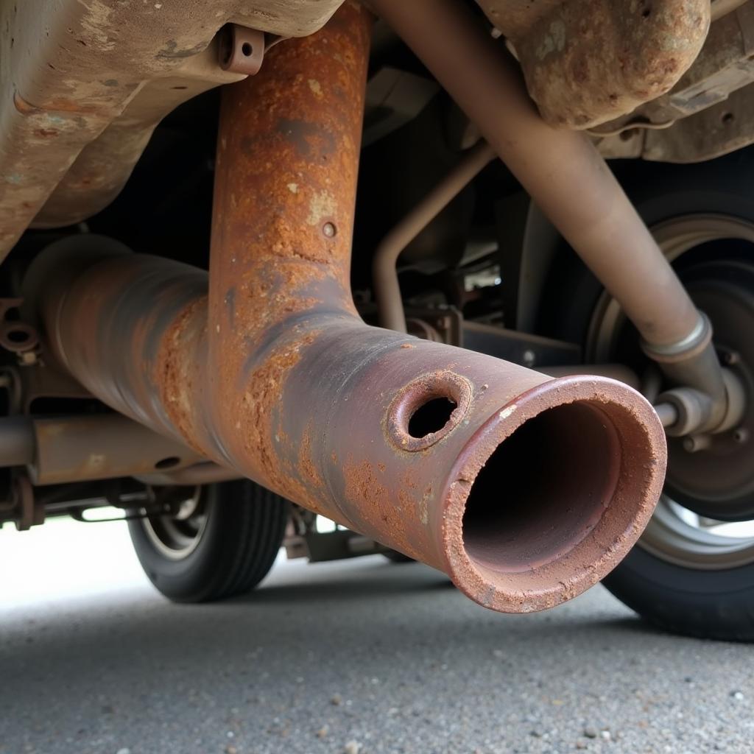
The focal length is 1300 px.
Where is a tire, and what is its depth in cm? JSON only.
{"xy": [213, 543], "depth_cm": 282.2}
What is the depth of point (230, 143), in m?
1.41
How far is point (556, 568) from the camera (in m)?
1.12
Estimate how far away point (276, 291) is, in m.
1.36
